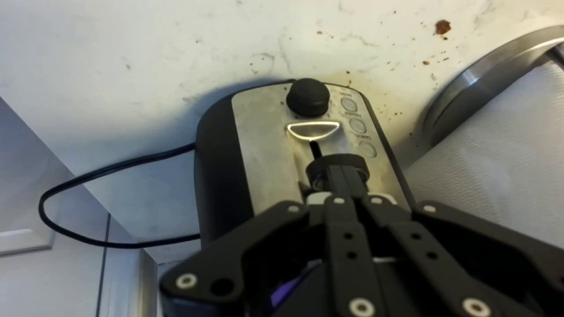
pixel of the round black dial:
(309, 97)
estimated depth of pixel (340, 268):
8.3 cm
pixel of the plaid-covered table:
Not found
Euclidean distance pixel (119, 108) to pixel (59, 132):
5.4 cm
